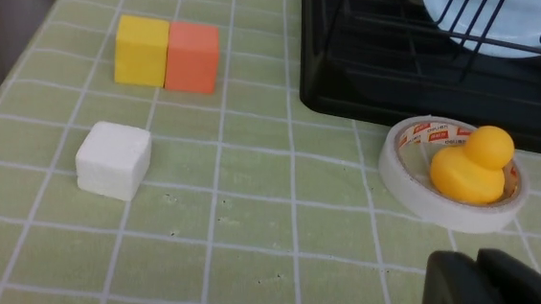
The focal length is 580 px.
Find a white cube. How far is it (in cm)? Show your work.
Position in the image: (113, 160)
Endpoints: (77, 151), (148, 168)
Apparent span = √((148 − 77)² + (168 − 151)²) = 73 px
Real span ≈ 4.3 cm
Depth = focal length × real span ÷ apparent span = 580 × 4.3 ÷ 73 = 34.2 cm
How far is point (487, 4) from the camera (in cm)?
50.4
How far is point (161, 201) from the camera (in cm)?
33.6
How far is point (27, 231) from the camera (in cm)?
30.5
